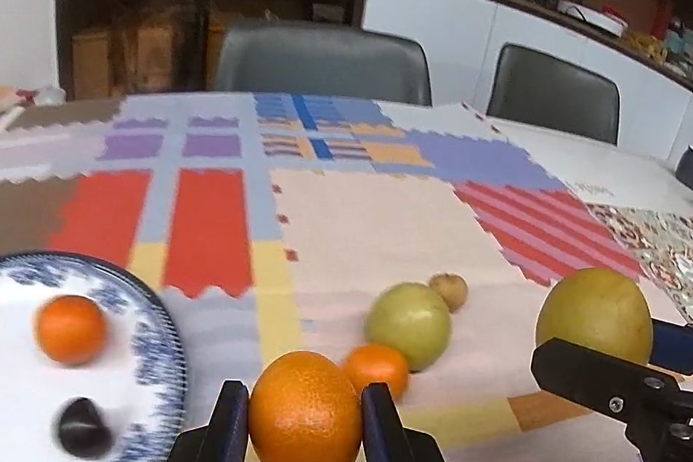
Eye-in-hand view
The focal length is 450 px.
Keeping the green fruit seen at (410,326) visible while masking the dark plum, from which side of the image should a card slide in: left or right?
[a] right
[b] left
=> b
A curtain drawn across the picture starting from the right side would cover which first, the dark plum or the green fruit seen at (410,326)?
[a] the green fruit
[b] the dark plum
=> a
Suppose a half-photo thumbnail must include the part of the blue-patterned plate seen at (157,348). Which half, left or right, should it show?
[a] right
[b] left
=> b
